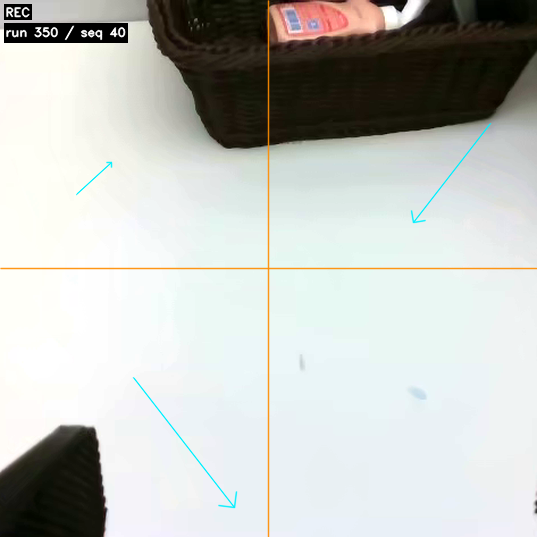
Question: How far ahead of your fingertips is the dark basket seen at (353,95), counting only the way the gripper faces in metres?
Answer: Around 0.422 meters

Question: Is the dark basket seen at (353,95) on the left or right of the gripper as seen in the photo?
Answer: Right

